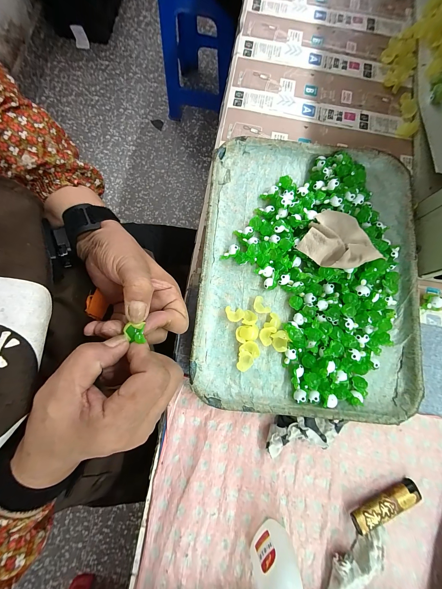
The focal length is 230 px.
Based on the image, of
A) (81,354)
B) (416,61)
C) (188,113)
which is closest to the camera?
(81,354)

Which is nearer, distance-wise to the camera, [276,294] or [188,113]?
[276,294]

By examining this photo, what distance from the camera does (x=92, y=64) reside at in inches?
52.02

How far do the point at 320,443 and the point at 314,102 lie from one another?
467mm

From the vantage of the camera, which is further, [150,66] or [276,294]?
[150,66]

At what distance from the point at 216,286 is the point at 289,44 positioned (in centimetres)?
42.2

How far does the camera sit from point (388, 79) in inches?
14.24

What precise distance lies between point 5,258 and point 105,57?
185.8cm

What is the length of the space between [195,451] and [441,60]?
2.138 feet

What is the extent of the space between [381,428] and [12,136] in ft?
1.677

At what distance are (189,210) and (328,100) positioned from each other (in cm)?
83.5

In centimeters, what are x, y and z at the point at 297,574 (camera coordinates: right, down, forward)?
(6.7, 24.3, 19.9)

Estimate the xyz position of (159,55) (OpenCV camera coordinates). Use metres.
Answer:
(-0.361, -1.411, 1.353)

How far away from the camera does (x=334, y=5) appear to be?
15.66 inches

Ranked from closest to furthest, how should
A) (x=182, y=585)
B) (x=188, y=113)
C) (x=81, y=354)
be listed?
(x=81, y=354), (x=182, y=585), (x=188, y=113)

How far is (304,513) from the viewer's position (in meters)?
0.251

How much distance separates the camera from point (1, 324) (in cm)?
17.2

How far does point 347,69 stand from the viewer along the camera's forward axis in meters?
0.369

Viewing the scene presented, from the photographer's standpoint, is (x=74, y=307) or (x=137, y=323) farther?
(x=74, y=307)

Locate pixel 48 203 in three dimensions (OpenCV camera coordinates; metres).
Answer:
(-0.186, -0.099, 0.249)

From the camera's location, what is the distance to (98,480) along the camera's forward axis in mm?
318

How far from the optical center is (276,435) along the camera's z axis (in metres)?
0.247

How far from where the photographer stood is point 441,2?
367 millimetres
